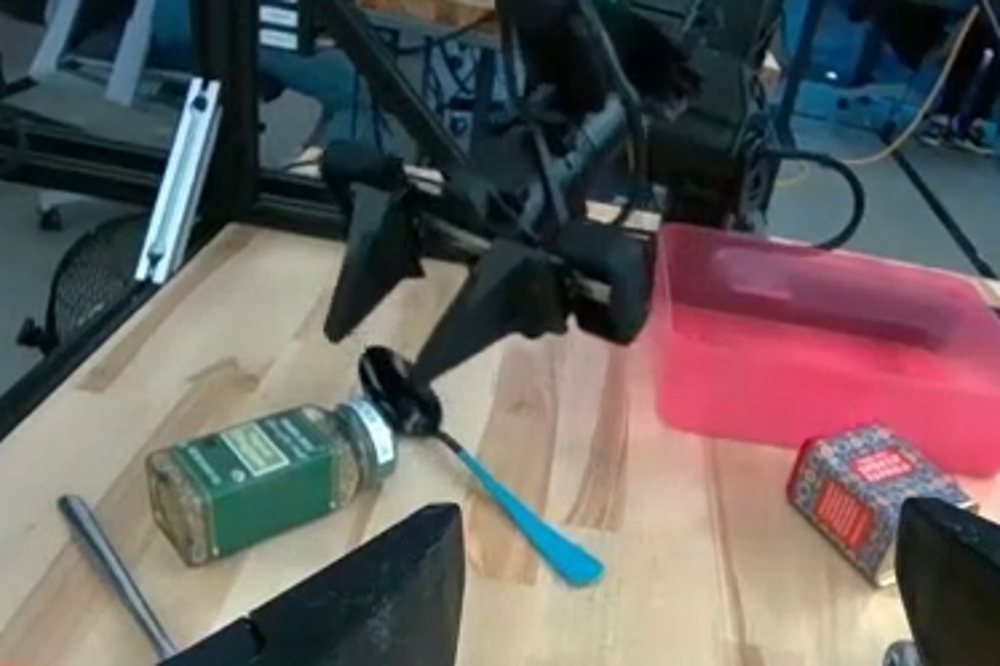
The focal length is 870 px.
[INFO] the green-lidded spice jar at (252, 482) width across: 5 cm.
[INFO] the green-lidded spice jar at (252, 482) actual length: 11 cm.
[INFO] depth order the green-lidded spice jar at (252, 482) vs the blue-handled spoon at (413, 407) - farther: The blue-handled spoon.
